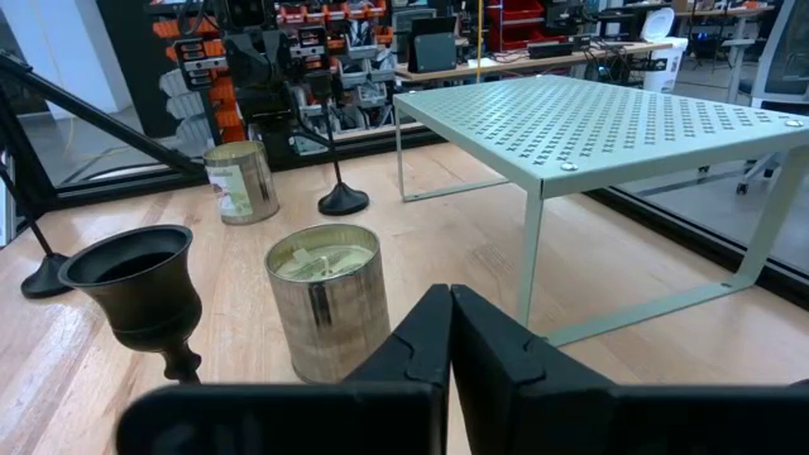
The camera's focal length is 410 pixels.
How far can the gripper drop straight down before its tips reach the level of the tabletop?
roughly 0.145m
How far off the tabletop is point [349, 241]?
roughly 0.077m
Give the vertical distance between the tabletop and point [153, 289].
roughly 0.154m
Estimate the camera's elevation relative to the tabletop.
roughly 0.212m
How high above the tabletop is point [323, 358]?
roughly 0.023m
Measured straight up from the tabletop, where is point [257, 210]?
roughly 0.016m
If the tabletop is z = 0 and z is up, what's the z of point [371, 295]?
roughly 0.056m
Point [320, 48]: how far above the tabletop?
roughly 0.189m
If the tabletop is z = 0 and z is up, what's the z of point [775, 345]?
roughly 0.000m
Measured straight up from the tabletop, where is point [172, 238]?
roughly 0.160m
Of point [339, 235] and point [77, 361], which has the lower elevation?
point [77, 361]
